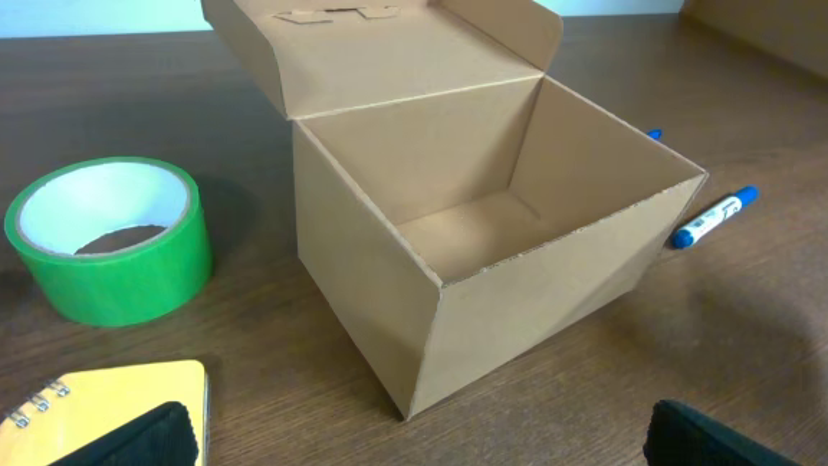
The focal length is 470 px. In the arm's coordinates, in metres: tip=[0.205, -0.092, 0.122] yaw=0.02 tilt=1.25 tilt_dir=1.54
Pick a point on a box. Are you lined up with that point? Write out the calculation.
Box: at (493, 202)
Spot straight below the gripper: below the image
Offset right in the image ≈ 0.075 m
Offset up in the image ≈ 0.256 m
Image right, in the arm's axes = (cos(yaw), sin(yaw)) = (cos(0.02), sin(0.02)) = (1.000, 0.020)
Image up, in the arm's axes = (-sin(yaw), cos(yaw)) = (-0.020, 1.000)
Move = offset right × image right + offset up × image up = 0.075 × (1.000, 0.020) + 0.256 × (-0.020, 1.000) = (0.070, 0.258) m
Goal = tip + move = (0.205, -0.092) + (0.070, 0.258) = (0.275, 0.166) m
Distance to move = √(0.070² + 0.258²) = 0.267 m
Lined up (within 0.02 m)? 0.267 ≥ 0.02, so no
